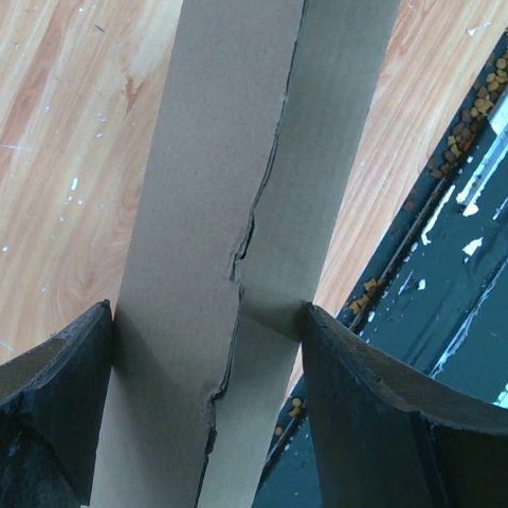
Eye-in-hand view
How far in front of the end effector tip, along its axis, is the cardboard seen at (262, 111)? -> The cardboard seen at (262, 111): 2.1 centimetres.
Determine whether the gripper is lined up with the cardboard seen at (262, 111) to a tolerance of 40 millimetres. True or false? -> false
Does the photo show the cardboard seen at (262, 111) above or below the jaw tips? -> The cardboard seen at (262, 111) appears above the jaw tips in the photo.
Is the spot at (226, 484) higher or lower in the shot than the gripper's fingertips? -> In the shot, the spot at (226, 484) appears lower than the gripper's fingertips.
